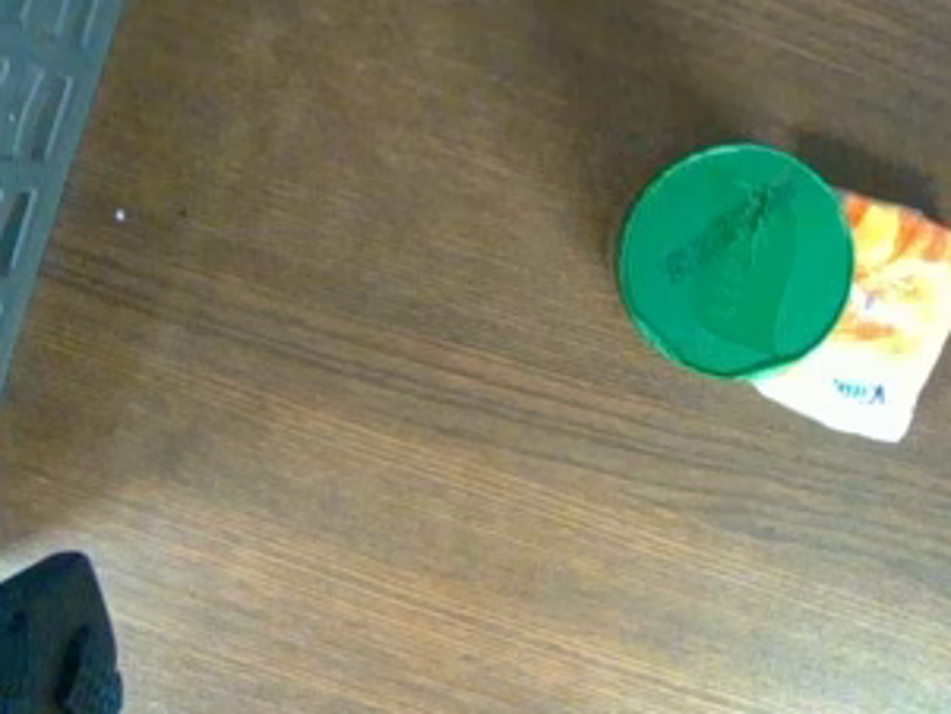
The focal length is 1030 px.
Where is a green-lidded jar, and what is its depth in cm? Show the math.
Position in the image: (734, 238)
Opposite edges: (654, 344), (819, 179)
Size in pixels = √((819 − 654)² + (344 − 179)²) = 233 px
Physical size ≈ 6.5 cm
Distance = focal length × physical size ÷ size in pixels = 1030 × 6.5 ÷ 233 = 28.7 cm
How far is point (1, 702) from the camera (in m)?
0.08
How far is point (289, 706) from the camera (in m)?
0.36
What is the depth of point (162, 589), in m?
0.36
